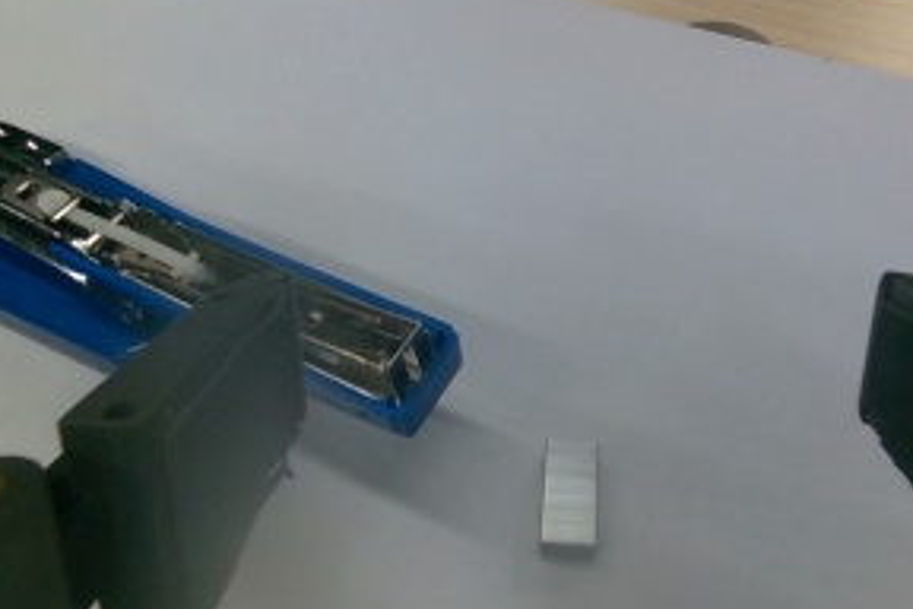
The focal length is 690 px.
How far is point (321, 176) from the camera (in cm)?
23.8
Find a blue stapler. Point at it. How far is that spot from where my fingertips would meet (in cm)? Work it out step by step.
Where the fingertips would meet: pixel (573, 299), depth ≈ 11.2 cm
Blue stapler: pixel (17, 226), depth ≈ 19.5 cm
Forward = object depth − fingertip depth = 19.5 − 11.2 = 8.3 cm
Right of the fingertips ≈ -15.2 cm
Down from the fingertips ≈ -1.6 cm
Straight-line distance = √(forward² + right² + down²) = √(8.3² + (-15.2)² + (-1.6)²) = 17.4 cm
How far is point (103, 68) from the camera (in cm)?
28.9
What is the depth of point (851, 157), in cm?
23.0
